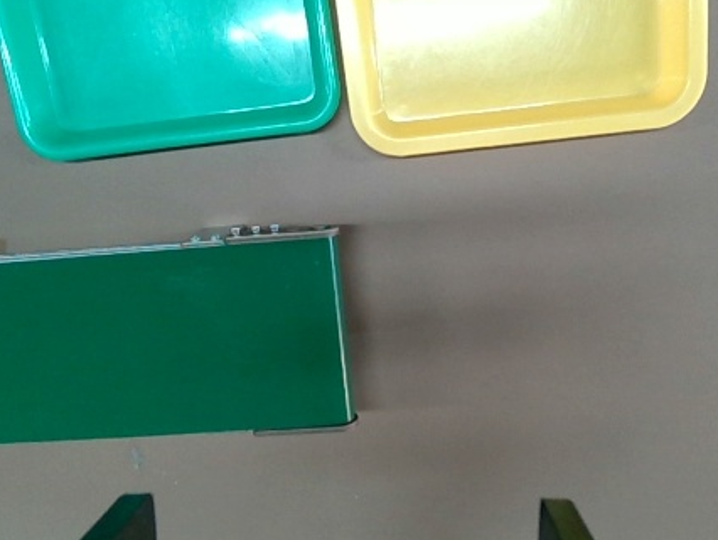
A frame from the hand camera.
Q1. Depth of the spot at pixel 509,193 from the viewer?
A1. approximately 52.6 cm

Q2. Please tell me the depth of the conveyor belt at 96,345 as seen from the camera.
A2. approximately 51.1 cm

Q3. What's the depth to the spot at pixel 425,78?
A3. approximately 50.9 cm

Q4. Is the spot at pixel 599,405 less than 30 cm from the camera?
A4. nope

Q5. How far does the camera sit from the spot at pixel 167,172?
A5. approximately 54.6 cm

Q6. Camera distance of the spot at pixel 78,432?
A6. approximately 53.0 cm

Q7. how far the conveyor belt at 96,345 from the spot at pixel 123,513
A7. approximately 40.1 cm

